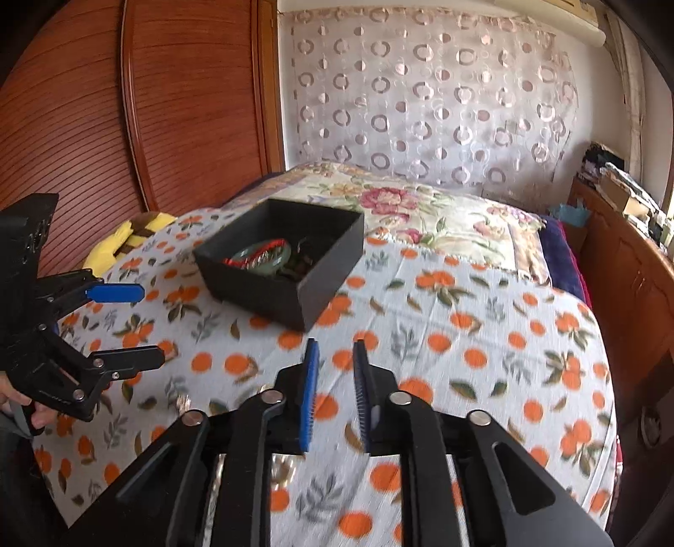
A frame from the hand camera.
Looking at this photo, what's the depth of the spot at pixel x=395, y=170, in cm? 191.2 centimetres
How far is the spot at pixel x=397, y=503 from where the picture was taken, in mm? 110 millimetres
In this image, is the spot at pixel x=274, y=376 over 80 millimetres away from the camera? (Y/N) Y
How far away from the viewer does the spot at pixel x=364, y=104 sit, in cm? 165.5 centimetres
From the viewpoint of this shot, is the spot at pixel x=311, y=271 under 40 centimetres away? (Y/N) Y
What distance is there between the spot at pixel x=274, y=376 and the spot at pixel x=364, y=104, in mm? 2089 millimetres
